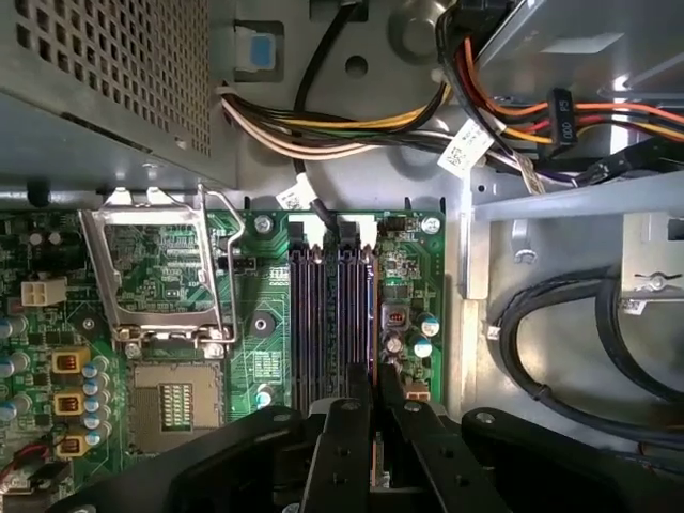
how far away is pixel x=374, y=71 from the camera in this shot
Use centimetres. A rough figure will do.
19
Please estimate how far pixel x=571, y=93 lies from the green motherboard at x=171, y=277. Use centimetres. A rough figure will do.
18
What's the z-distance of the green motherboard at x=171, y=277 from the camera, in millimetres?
182
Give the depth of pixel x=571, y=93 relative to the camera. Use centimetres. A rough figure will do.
16
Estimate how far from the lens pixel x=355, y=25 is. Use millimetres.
186
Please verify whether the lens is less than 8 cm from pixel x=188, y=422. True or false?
False.
